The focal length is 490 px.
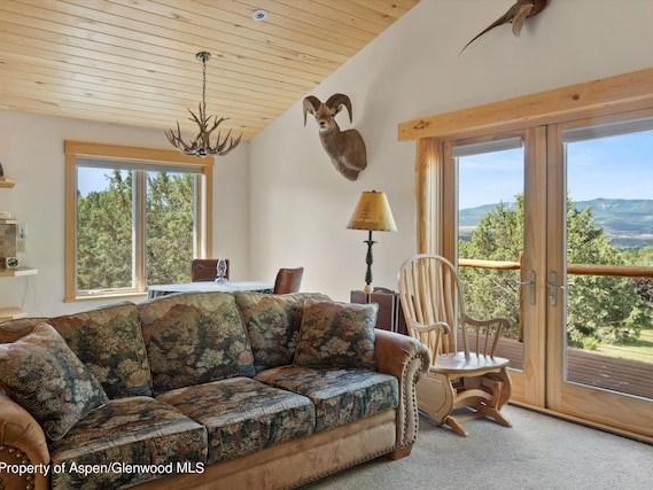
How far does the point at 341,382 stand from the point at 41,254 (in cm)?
380

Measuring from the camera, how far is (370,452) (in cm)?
265

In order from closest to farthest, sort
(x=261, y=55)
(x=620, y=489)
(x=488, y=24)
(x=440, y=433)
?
(x=620, y=489)
(x=440, y=433)
(x=488, y=24)
(x=261, y=55)

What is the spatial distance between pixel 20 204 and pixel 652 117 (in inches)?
210

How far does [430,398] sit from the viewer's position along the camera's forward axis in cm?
328

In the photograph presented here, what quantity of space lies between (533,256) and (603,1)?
1.71 m

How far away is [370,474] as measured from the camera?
8.57 feet

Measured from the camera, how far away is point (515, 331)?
3.74 meters

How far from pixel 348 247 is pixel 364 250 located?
25cm

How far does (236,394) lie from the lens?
2.43 meters

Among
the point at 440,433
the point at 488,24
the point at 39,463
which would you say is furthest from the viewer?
the point at 488,24

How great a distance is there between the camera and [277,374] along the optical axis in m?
2.79

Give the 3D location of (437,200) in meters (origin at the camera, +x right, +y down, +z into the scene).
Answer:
(0.94, -0.38, 4.18)

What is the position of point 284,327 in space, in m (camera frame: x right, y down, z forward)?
(-0.27, 0.52, 3.09)

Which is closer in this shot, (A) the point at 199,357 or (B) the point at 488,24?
(A) the point at 199,357

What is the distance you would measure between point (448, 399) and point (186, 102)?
383 cm

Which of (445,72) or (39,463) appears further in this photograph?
(445,72)

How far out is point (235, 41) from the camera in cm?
418

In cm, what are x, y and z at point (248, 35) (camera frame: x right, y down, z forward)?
(-66, -177, 412)

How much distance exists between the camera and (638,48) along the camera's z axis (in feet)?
9.80

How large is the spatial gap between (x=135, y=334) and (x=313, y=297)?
1.22 metres

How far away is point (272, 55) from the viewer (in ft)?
14.8

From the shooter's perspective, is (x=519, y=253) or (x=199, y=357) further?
(x=519, y=253)
